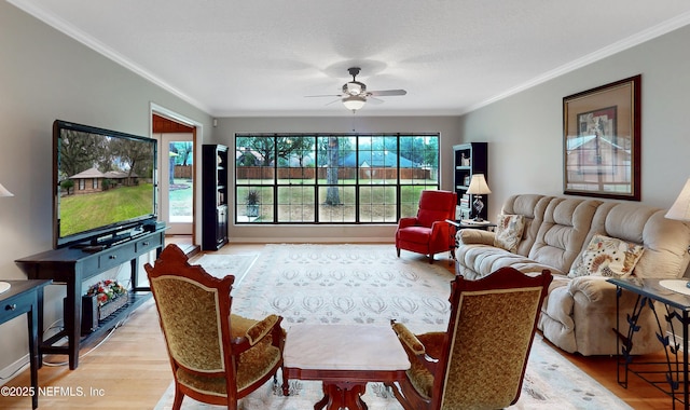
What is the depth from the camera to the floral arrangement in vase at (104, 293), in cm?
310.4
